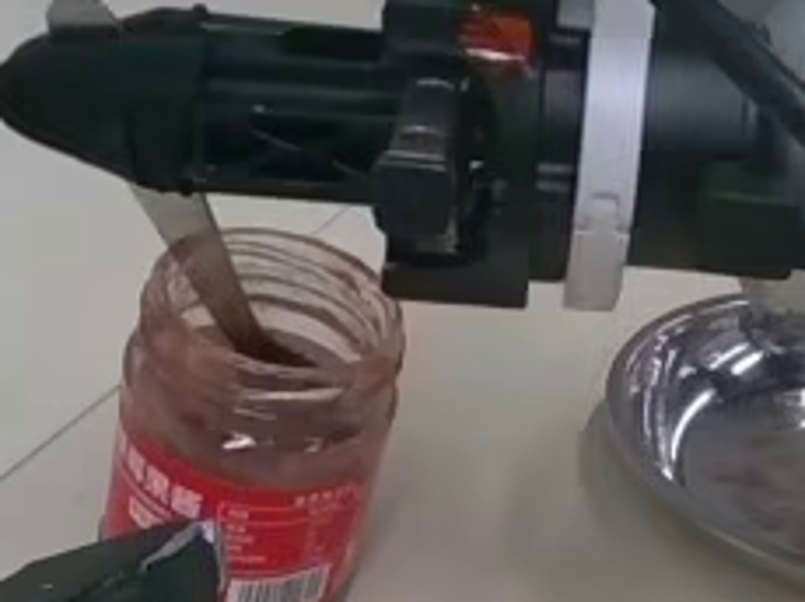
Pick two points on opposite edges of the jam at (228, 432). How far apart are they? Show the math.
Actual size ≈ 5.6 cm
Edges: (121, 404), (375, 472)
Size in pixels = √((375 − 121)² + (472 − 404)²) = 263 px
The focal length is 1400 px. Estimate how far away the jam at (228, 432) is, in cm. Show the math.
Distance from the camera = focal length × actual size ÷ size in pixels = 1400 × 5.6 ÷ 263 = 29.8 cm
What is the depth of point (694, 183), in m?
0.235
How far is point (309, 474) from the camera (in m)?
0.286
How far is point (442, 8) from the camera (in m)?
0.223
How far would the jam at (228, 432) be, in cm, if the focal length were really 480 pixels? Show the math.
Distance from the camera = focal length × actual size ÷ size in pixels = 480 × 5.6 ÷ 263 = 10.2 cm
